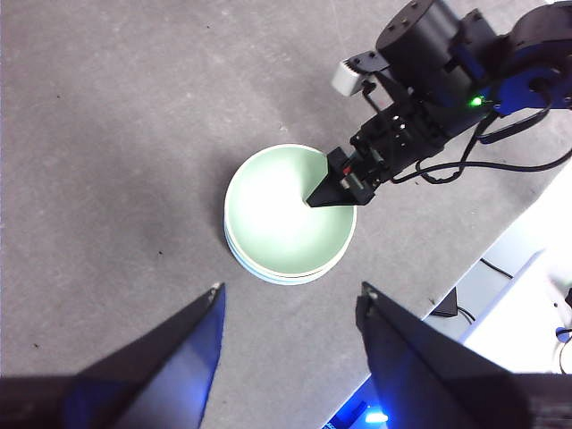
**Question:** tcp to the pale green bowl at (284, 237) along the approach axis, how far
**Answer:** 11.1 inches.

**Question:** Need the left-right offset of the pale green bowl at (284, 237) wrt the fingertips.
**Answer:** Left 0.3 inches.

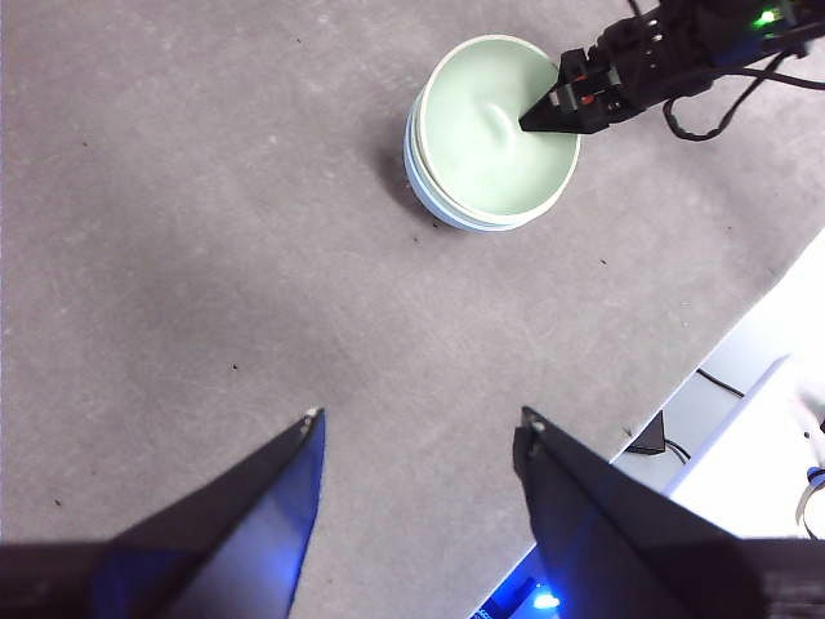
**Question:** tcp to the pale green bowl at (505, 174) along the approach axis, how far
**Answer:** 16.5 inches.

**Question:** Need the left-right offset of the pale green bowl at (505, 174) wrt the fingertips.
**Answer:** Right 3.0 inches.

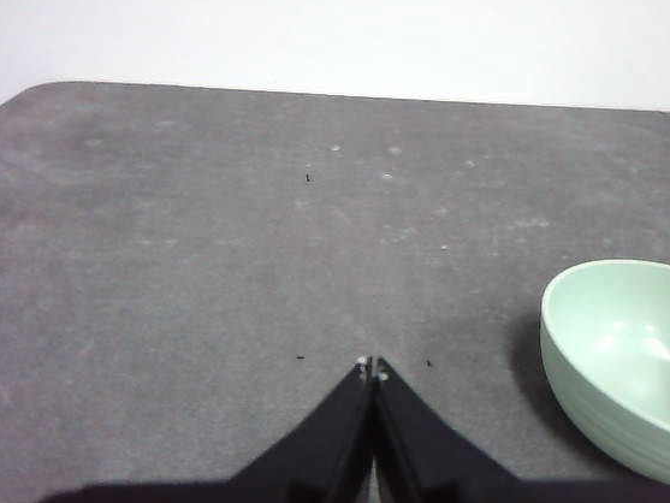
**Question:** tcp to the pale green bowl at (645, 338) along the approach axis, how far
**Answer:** 6.7 inches.

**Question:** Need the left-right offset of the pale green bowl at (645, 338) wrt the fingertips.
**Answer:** Right 6.3 inches.

